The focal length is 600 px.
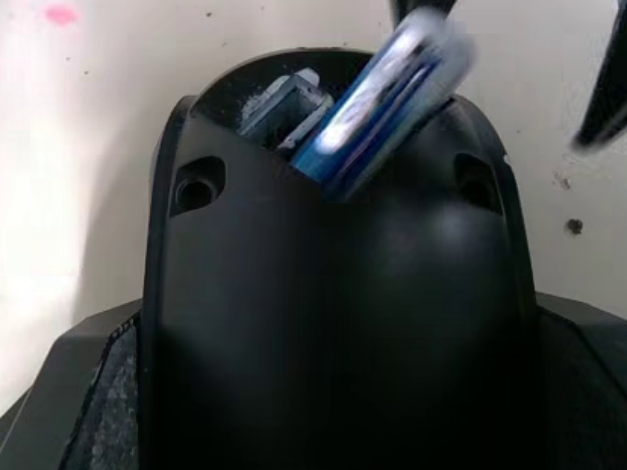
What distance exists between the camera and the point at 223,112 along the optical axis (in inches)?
3.61

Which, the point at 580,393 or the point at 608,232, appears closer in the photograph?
the point at 580,393

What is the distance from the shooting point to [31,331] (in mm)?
95

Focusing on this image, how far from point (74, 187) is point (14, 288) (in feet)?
0.068

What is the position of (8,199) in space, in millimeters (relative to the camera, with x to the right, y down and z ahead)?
(-54, -6, 102)

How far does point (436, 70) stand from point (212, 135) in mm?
36

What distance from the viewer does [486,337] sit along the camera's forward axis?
0.273ft

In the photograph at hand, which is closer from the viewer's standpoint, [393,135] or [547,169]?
[393,135]

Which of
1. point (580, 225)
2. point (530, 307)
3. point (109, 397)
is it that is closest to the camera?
point (109, 397)

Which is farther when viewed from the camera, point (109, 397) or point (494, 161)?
point (494, 161)

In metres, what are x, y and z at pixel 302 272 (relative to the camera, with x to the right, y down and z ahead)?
(-0.002, 0.005, 0.082)

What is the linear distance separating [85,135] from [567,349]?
0.087 meters

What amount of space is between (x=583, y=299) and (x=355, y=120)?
5.7 cm

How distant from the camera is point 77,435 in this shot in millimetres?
58

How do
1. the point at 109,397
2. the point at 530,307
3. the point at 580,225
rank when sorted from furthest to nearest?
the point at 580,225 > the point at 530,307 > the point at 109,397

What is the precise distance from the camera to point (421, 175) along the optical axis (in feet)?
0.289

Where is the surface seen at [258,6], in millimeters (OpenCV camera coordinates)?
(-12, -48, 125)

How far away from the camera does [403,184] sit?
0.087 m

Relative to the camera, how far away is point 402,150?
0.089 metres

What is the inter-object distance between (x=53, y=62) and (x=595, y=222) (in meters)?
0.109

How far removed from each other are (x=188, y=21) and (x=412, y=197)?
0.214ft

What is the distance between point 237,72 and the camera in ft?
0.311

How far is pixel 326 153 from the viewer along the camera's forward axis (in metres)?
0.086
